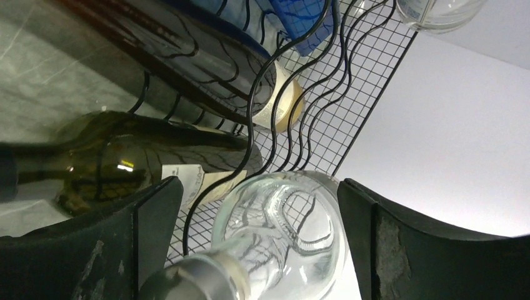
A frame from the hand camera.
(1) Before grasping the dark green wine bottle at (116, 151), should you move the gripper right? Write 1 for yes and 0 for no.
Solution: 0
